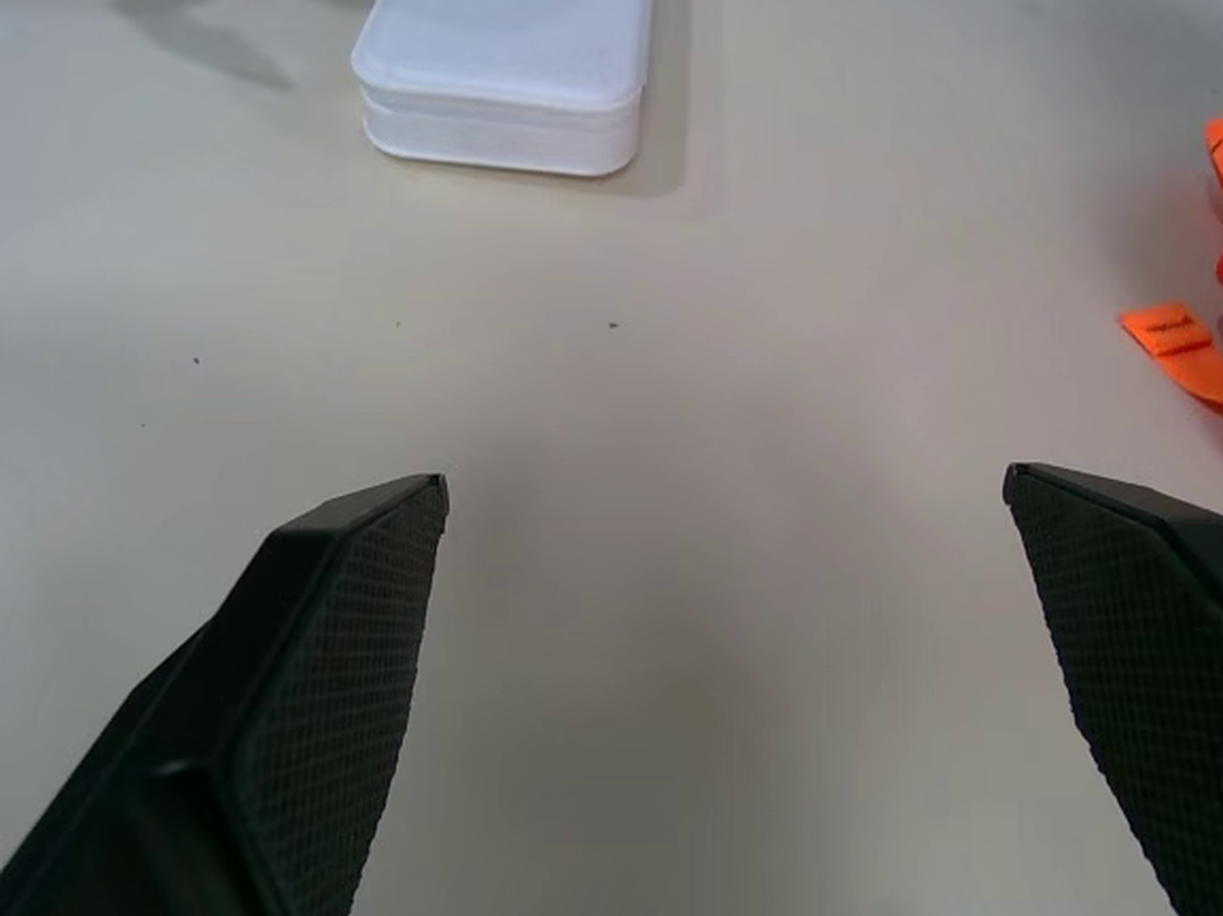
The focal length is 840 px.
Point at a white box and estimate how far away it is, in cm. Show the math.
Pixel: (501, 54)
Opposite edges: (365, 24), (646, 48)
Span in pixels = √((646 - 365)² + (48 - 24)²) = 282 px
Actual span ≈ 7.6 cm
Depth = focal length × actual span / span in pixels = 840 × 7.6 / 282 = 22.6 cm
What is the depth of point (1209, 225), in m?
0.276
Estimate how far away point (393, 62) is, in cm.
21.4
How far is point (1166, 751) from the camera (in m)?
0.071
